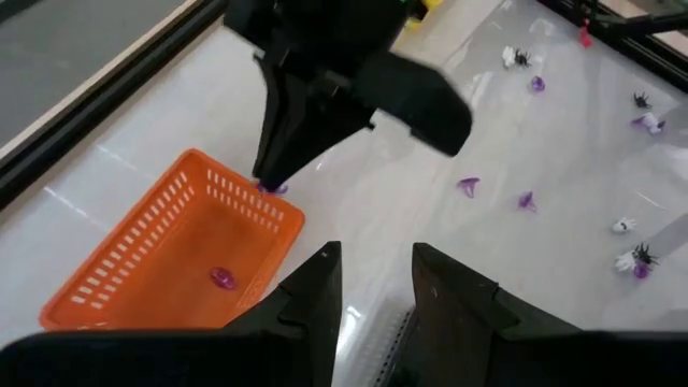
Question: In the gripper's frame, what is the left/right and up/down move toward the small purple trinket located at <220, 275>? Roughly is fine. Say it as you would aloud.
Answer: Twelve centimetres left and eleven centimetres down.

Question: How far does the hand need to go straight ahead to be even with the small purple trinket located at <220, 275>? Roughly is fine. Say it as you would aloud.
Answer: Sixteen centimetres.

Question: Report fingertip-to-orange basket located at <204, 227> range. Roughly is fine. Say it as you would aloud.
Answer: Twenty-five centimetres.

